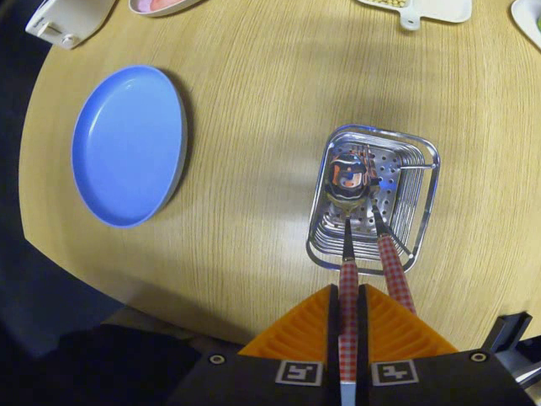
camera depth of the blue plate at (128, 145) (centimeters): 31
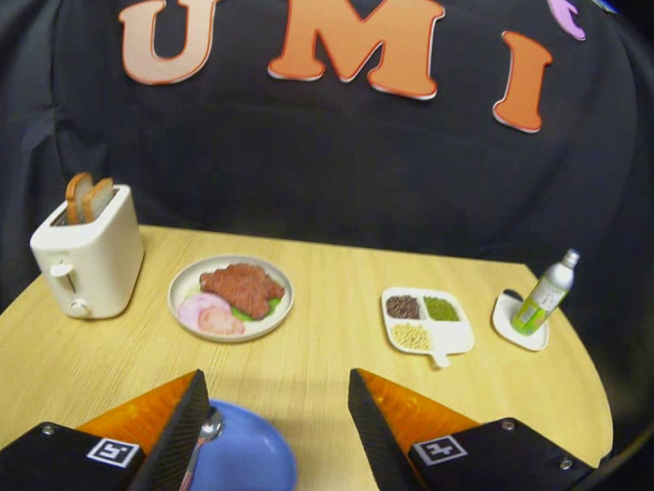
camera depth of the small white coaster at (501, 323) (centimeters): 48
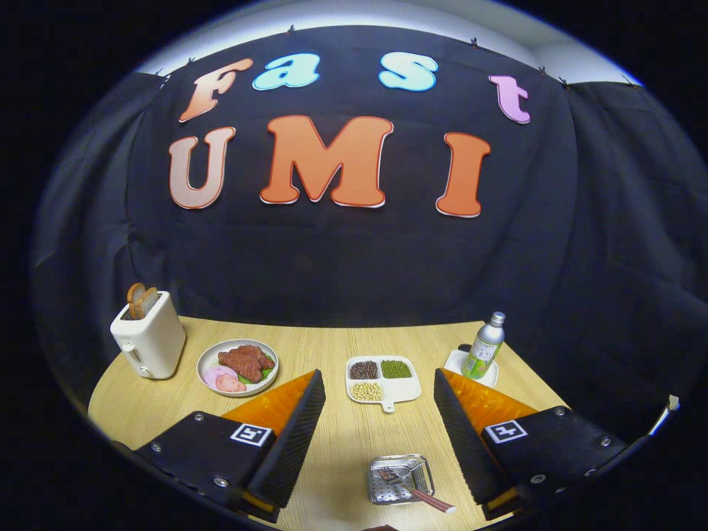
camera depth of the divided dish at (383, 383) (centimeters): 43
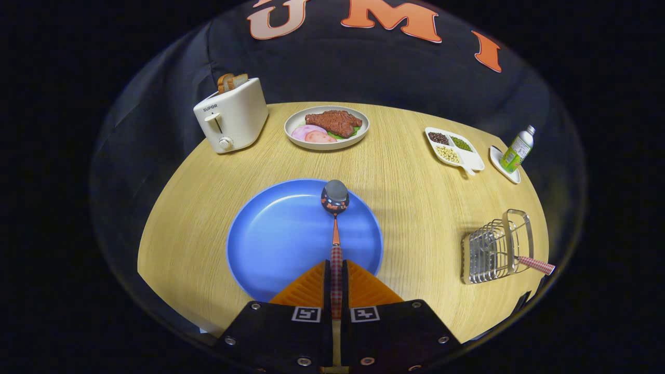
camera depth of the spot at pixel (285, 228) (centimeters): 23
